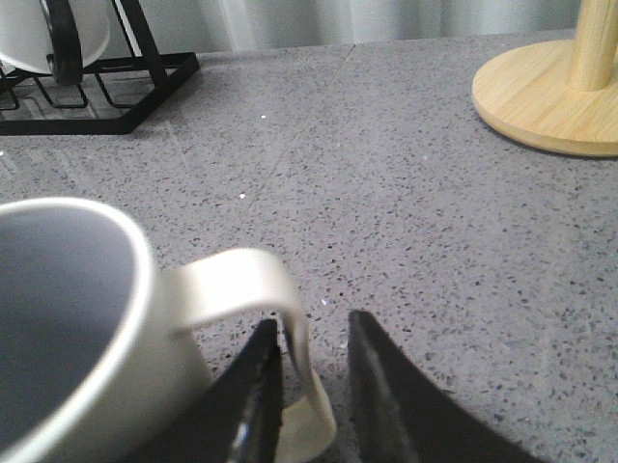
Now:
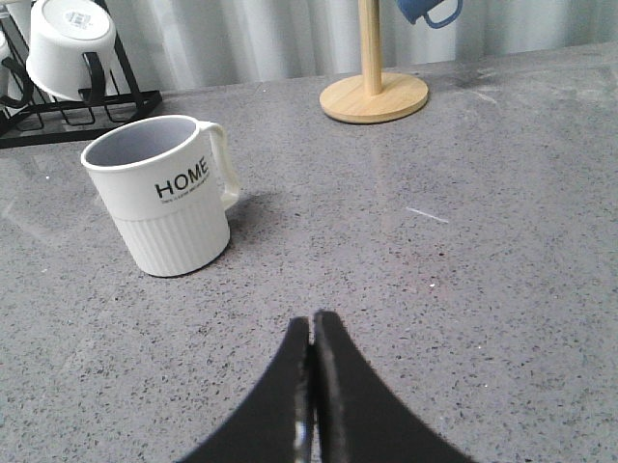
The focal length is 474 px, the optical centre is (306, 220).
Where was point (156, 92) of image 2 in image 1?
[191, 55]
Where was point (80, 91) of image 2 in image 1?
[49, 57]
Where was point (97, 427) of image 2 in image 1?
out of view
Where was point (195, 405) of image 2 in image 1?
out of view
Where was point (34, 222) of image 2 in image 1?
out of view
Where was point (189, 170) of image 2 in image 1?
out of view
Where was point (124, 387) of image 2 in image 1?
out of view
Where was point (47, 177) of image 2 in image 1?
out of view
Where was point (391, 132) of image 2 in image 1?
out of view
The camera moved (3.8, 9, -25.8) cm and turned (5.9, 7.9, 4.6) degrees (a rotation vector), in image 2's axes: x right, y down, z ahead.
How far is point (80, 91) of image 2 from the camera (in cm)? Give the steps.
Same point in image 1: (49, 57)
Lens distortion: small
Without the rotation = (49, 57) rotated by (-5.9, -7.9, -4.6) degrees = (-45, 123)
Disparity in x = -45 − 80 = -125 px
Pixels from centre = -45 − 306 = -351 px
Depth = (focal length × move right − pixels from centre × move ahead) ÷ disparity = (474 × 3.8 − (-351) × (-25.8)) ÷ (-125) = (1801.2 − 9055.8) ÷ (-125) = -7254.6 ÷ (-125) = 58.0 cm
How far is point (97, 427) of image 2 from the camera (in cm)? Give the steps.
Same point in image 1: out of view, so can't triangulate
Depth ≈ 25.8 cm
